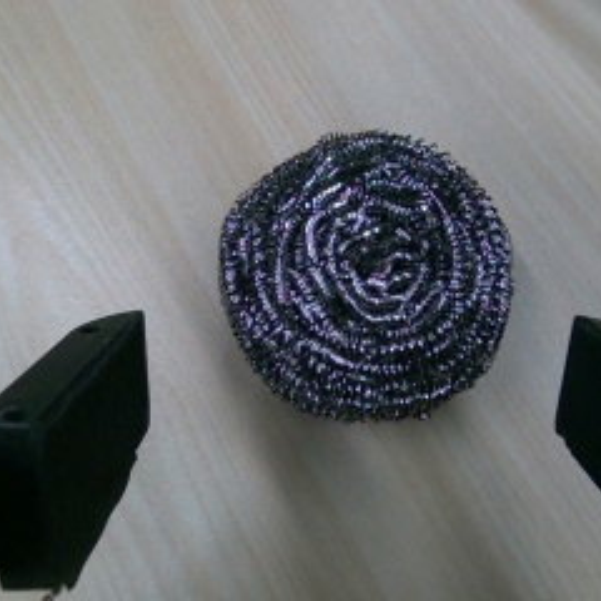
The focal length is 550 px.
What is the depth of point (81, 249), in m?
0.146
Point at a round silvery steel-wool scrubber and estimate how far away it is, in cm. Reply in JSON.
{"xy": [369, 284], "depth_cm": 10.3}
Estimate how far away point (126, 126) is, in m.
0.150
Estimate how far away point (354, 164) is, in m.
0.106
